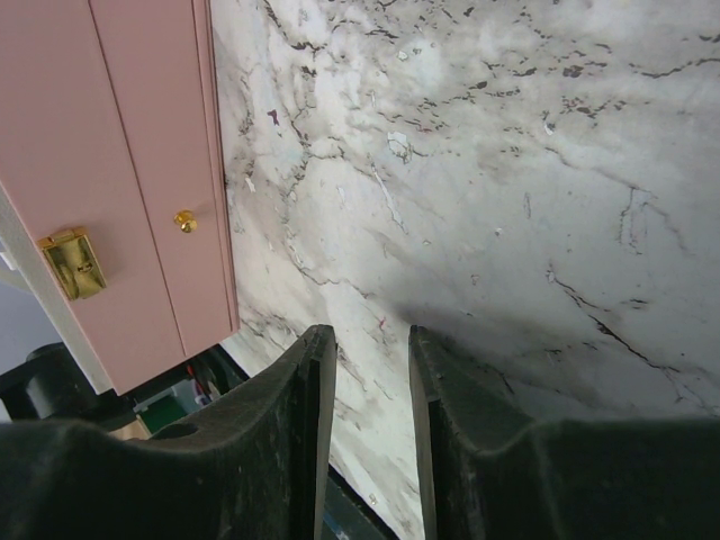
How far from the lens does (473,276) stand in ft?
0.39

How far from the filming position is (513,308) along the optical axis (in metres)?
0.11

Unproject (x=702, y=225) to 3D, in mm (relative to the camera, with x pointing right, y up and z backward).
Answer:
(53, 7, -72)

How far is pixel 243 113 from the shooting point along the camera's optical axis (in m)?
0.18

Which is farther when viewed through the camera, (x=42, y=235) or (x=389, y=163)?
(x=42, y=235)

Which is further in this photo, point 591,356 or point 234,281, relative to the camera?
point 234,281

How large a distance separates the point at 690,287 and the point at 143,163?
0.606 ft

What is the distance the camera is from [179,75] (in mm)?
177

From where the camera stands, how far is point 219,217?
24.0 cm

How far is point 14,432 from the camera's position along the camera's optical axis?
0.04 meters

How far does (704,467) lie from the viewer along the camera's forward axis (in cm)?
3.0

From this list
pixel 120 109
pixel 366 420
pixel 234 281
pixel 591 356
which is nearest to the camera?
pixel 591 356

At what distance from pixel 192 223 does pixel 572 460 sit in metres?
0.21

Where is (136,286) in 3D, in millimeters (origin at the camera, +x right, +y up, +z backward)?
(-104, -8, -233)

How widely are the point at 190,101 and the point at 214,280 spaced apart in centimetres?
10.8

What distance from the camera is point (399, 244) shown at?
0.455ft

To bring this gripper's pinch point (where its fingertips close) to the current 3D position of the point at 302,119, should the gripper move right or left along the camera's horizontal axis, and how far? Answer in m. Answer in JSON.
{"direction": "left", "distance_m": 0.021}

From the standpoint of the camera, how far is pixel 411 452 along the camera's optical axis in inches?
7.60

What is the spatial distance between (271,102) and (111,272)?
11.2 centimetres

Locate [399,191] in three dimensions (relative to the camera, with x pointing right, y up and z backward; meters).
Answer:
(0.011, 0.021, -0.129)

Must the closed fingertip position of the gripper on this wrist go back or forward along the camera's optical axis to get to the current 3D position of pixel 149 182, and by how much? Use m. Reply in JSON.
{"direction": "forward", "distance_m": 0.050}

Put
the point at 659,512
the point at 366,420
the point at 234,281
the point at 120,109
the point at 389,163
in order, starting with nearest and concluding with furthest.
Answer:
the point at 659,512, the point at 389,163, the point at 120,109, the point at 366,420, the point at 234,281

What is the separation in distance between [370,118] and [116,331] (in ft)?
0.60

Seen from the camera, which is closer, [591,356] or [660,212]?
[660,212]

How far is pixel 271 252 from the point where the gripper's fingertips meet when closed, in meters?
0.09

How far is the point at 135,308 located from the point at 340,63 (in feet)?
0.57

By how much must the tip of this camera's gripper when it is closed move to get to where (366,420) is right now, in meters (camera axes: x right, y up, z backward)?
(-0.001, -0.047, -0.067)
